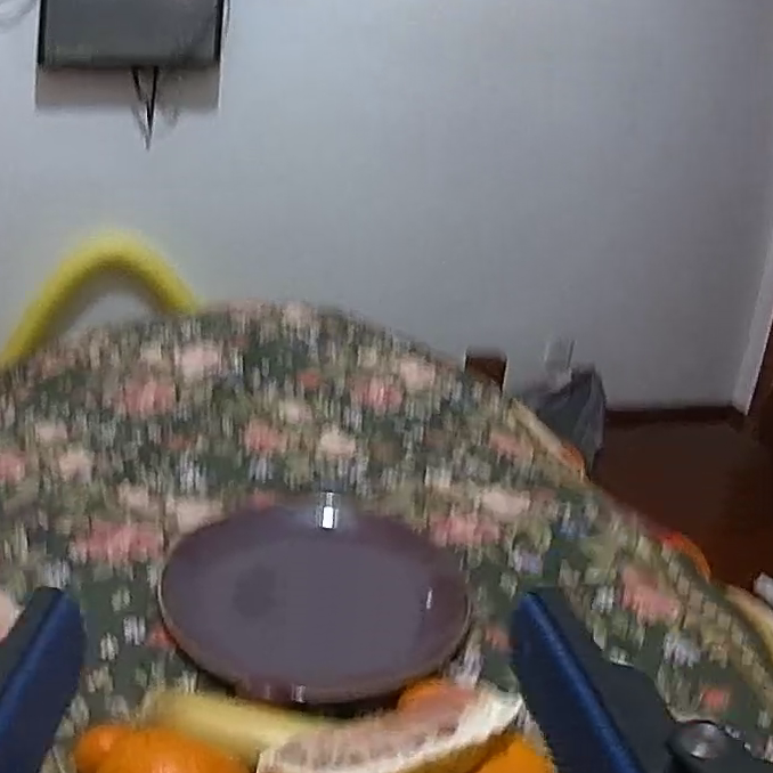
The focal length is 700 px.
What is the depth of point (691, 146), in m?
1.785
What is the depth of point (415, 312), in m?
1.827
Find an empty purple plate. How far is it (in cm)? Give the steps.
Location: (317, 604)
Edge pixels: (161, 603), (470, 603)
Size in pixels = 470 - 161 = 309 px
Physical size ~ 19.2 cm
Depth = focal length * physical size / size in pixels = 700 * 19.2 / 309 = 43.5 cm
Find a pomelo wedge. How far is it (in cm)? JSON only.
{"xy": [391, 753], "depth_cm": 25.9}
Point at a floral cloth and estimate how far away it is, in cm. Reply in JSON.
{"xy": [334, 456], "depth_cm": 66.8}
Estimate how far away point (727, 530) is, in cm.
167.7
